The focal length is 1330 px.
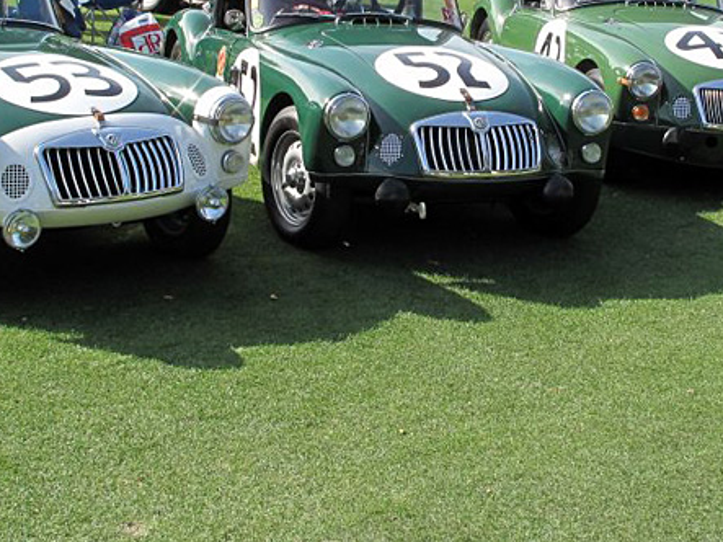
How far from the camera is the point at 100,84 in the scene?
627 cm

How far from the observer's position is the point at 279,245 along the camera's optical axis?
7.05m

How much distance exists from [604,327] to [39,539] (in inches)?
113

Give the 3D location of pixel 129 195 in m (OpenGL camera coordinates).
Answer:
(-1.01, 0.34, -5.88)

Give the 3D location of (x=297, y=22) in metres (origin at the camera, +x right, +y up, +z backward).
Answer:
(-0.39, 1.50, -7.98)

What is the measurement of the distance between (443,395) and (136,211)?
1.65 meters

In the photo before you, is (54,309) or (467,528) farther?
(54,309)

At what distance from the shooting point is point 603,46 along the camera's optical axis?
342 inches

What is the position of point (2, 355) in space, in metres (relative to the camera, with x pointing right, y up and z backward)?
(-1.43, -0.33, -5.46)

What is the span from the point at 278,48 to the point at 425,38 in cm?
91

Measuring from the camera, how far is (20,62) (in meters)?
6.41

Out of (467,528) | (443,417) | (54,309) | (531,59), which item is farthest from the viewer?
(531,59)

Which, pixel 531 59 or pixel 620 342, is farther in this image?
pixel 531 59

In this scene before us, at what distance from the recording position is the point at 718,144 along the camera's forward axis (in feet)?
26.8

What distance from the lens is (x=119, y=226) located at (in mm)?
7338

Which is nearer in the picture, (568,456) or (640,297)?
(568,456)

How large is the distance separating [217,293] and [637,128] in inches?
128

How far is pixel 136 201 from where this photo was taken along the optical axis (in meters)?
5.90

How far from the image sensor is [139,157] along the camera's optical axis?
5947mm

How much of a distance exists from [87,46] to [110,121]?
1299 millimetres

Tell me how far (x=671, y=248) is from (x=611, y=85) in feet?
4.97

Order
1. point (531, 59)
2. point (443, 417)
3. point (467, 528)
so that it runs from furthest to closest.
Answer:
1. point (531, 59)
2. point (443, 417)
3. point (467, 528)

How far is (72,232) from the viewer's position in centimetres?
717
